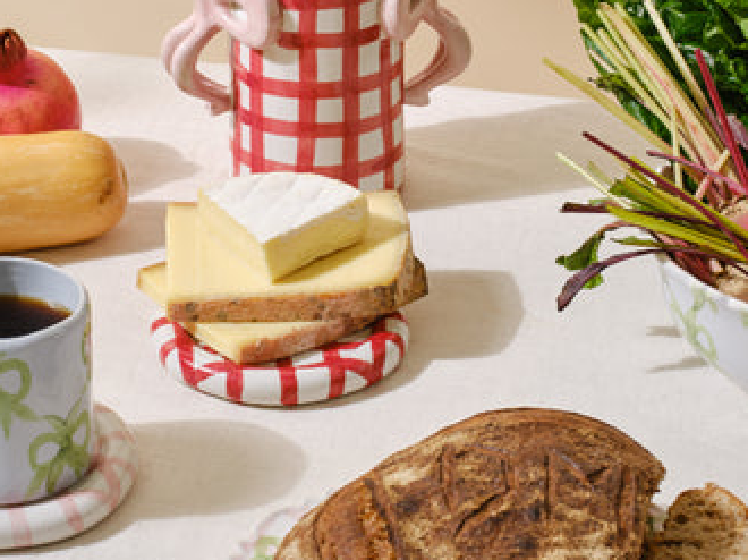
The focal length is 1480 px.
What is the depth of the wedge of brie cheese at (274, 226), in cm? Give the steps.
Opposite edges: (201, 211), (369, 213)
Actual span: about 12.7 cm
Span in pixels = sqrt((369 - 201)^2 + (213 - 211)^2) = 168 px
Distance from the camera = focal length * actual span / span in pixels = 1480 * 12.7 / 168 = 111.9 cm
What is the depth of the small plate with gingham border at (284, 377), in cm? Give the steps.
Opposite edges: (157, 354), (405, 354)
Actual span: about 17.9 cm
Span in pixels = 405 - 157 = 248 px
Distance from the camera = focal length * actual span / span in pixels = 1480 * 17.9 / 248 = 106.8 cm
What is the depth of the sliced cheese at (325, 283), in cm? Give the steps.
Opposite edges: (166, 275), (420, 262)
Actual span: about 18.8 cm
Span in pixels = sqrt((420 - 166)^2 + (275 - 262)^2) = 254 px
Distance from the camera = focal length * actual span / span in pixels = 1480 * 18.8 / 254 = 109.5 cm
